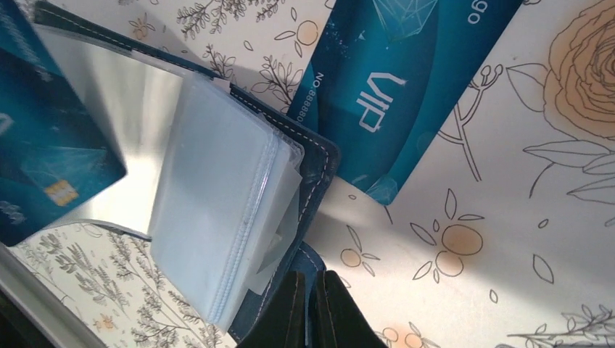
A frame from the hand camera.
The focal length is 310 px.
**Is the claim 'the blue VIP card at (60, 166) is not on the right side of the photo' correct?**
Yes

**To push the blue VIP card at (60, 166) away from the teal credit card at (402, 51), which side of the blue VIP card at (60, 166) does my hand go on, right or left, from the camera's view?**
Right

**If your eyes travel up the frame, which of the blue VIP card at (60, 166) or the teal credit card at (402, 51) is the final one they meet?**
The teal credit card

